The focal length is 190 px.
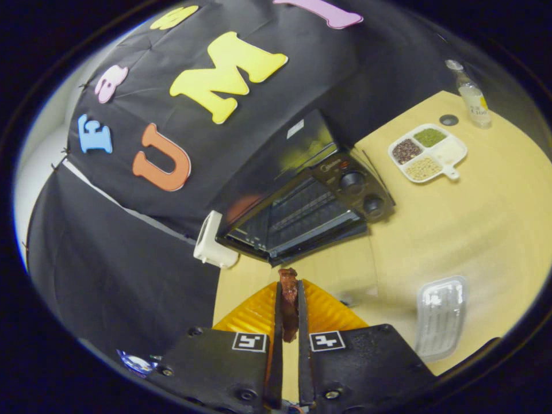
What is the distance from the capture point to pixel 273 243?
463 mm

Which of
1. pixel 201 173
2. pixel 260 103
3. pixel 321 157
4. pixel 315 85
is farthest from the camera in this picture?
pixel 201 173

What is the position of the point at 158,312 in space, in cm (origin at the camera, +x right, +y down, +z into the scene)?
(-56.4, 55.4, 58.3)

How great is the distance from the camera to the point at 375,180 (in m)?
0.24

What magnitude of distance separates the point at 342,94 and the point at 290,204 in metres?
0.44

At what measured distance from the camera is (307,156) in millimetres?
264

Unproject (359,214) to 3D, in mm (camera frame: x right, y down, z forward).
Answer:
(144, 14, 298)

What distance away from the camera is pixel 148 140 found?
0.58m

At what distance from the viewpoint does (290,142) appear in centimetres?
35.9

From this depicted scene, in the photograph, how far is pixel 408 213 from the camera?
0.930ft

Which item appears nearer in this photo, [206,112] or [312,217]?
[312,217]

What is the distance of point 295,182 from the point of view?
25.9 centimetres

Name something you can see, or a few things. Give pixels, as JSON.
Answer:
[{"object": "table", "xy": [493, 230]}, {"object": "bottle", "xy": [474, 98]}, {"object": "clear lid", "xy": [440, 316]}]

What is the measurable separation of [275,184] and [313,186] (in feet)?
0.70

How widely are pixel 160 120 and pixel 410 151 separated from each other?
822mm

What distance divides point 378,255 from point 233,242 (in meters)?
0.30

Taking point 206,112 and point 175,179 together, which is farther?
point 175,179

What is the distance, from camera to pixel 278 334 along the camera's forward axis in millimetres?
70
